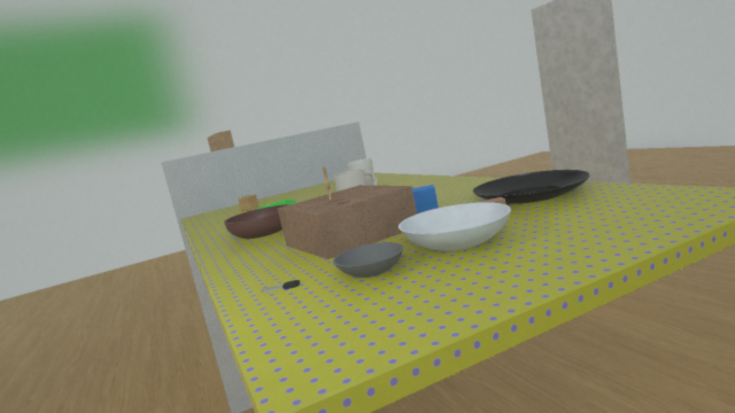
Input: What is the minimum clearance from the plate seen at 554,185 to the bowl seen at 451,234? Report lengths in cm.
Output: 9.2
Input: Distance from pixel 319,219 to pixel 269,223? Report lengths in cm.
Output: 28.3
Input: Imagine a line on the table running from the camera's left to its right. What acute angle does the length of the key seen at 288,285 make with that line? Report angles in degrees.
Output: 3
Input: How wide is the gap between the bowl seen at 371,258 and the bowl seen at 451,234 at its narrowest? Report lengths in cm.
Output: 1.5
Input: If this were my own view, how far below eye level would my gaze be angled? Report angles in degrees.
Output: 10
